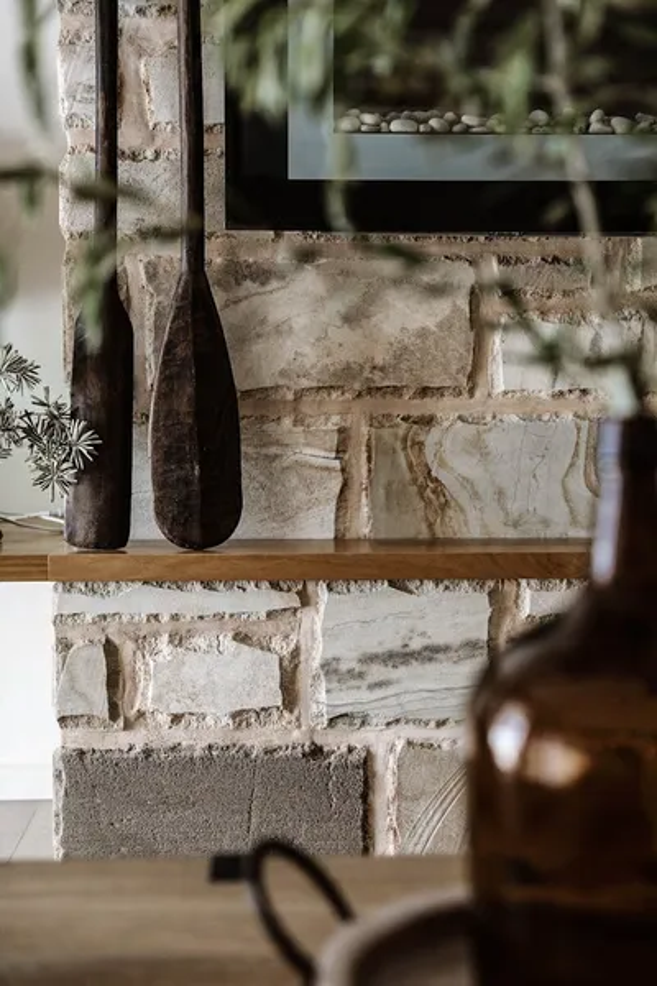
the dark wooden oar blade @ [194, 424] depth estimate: 261.5cm.
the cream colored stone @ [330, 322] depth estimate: 275.4cm.
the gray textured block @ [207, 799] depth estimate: 269.8cm.
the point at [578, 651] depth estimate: 152.0cm.
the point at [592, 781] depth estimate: 153.2cm.
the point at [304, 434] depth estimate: 275.0cm.
